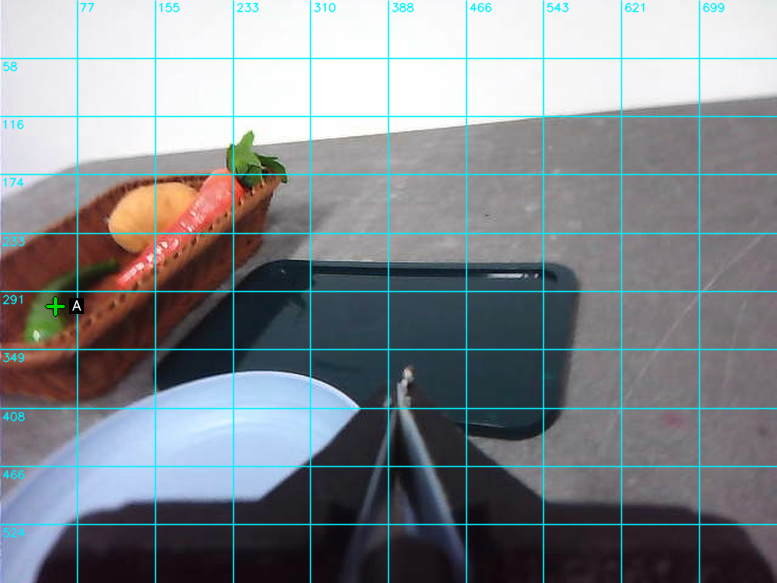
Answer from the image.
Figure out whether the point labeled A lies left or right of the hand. Left
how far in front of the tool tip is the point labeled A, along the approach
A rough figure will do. 29 centimeters
